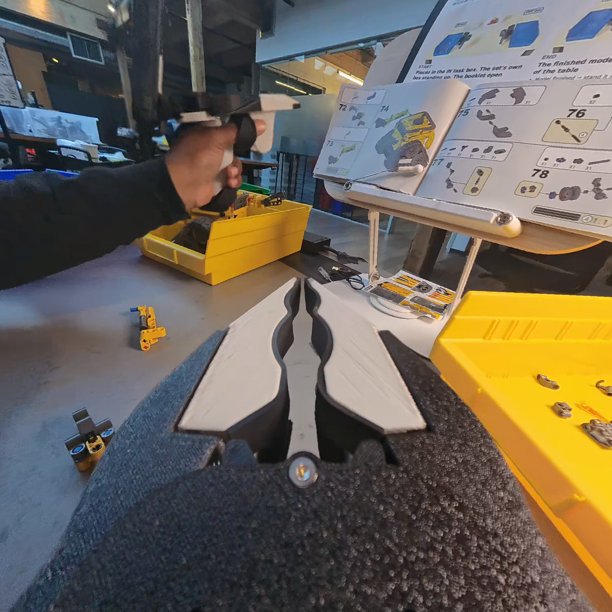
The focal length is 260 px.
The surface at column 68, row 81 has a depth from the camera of 190.5 in.
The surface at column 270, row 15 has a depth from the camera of 176.3 in.
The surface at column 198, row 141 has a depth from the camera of 11.5 in.
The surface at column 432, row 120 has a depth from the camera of 11.7 in.
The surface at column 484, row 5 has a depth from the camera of 11.5 in.
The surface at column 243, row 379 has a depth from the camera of 3.0 in.
